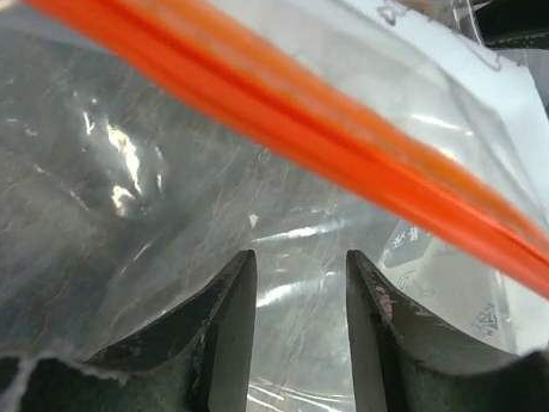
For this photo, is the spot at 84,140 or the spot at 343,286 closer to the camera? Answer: The spot at 84,140.
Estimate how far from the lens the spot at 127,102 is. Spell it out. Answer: Fourteen centimetres.
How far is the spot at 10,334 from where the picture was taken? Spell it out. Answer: Twelve centimetres.
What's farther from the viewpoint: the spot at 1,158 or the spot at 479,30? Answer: The spot at 479,30.
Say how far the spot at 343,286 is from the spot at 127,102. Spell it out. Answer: Twelve centimetres.
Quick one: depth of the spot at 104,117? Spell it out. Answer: Fourteen centimetres.
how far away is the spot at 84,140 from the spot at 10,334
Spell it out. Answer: Five centimetres.
